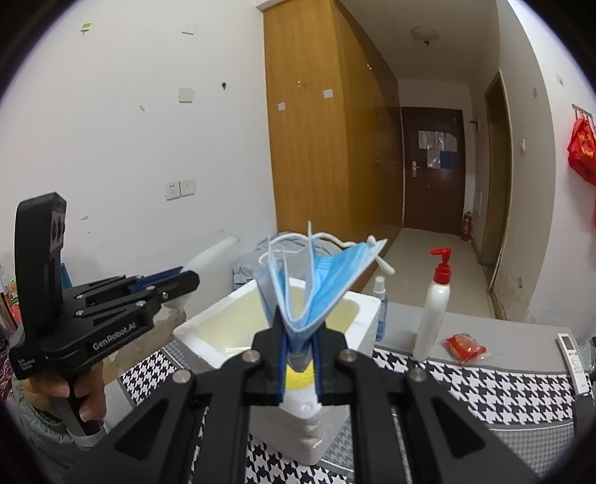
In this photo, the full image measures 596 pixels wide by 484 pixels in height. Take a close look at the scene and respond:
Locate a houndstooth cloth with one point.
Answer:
(495, 387)

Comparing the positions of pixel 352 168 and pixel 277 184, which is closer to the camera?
pixel 352 168

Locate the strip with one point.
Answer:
(214, 251)

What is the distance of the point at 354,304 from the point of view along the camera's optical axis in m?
0.26

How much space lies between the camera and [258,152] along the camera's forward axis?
4.784 feet

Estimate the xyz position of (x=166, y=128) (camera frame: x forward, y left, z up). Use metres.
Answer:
(0.882, 0.668, 0.632)

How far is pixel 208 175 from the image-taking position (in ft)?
3.84

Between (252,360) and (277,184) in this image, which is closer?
(252,360)

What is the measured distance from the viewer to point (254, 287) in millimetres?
307

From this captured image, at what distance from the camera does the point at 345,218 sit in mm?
1436

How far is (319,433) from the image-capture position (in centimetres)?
15.0

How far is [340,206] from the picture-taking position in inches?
55.96

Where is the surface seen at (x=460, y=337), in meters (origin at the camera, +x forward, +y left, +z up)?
(0.329, -0.307, -0.160)

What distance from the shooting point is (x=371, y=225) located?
6.256 ft

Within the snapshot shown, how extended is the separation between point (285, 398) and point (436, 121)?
3.95 m

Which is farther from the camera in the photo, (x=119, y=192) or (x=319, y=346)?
(x=119, y=192)

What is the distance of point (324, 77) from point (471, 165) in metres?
2.90

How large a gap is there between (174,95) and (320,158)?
3.194 feet

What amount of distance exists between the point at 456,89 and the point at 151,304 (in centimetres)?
420.2
